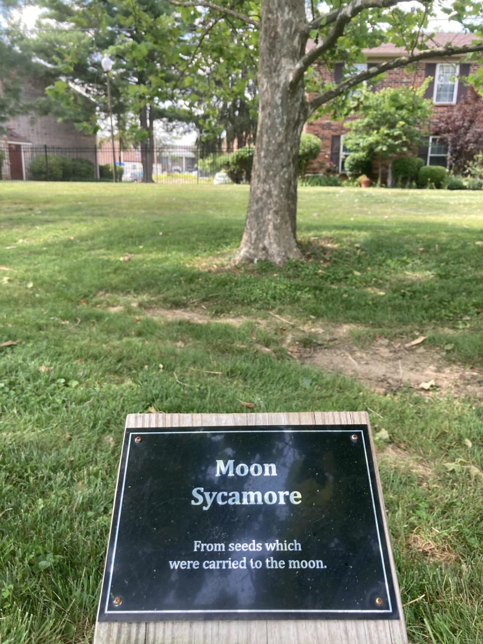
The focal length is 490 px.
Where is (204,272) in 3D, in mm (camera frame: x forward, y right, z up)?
(5594, -422, 566)

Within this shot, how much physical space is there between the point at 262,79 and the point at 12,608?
562 centimetres

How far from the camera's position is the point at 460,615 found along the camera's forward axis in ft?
4.98

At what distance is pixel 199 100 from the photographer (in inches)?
355

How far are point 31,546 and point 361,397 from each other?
1924 millimetres

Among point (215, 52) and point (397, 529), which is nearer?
point (397, 529)

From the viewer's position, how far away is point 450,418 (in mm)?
2709

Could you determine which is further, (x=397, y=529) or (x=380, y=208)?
(x=380, y=208)

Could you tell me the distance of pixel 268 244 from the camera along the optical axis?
5.94 meters

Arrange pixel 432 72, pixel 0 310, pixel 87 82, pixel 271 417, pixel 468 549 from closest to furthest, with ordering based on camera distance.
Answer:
pixel 271 417, pixel 468 549, pixel 0 310, pixel 432 72, pixel 87 82

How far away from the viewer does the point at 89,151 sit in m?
30.2

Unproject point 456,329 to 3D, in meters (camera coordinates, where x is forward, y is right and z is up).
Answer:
(4.14, 1.82, -0.06)

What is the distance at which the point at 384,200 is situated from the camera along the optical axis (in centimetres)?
1284

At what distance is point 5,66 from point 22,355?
1153 inches

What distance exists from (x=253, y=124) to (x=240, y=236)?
26.5 meters

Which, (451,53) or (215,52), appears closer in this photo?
(451,53)

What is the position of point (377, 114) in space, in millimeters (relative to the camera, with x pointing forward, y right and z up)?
(20531, 5685, 8680)

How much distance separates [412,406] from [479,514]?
0.90 meters

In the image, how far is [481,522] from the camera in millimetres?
1963

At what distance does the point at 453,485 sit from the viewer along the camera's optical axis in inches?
86.1

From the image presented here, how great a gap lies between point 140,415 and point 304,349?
2.32m

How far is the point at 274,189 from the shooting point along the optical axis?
19.1ft

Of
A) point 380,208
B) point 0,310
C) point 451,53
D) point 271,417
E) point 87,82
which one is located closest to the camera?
point 271,417
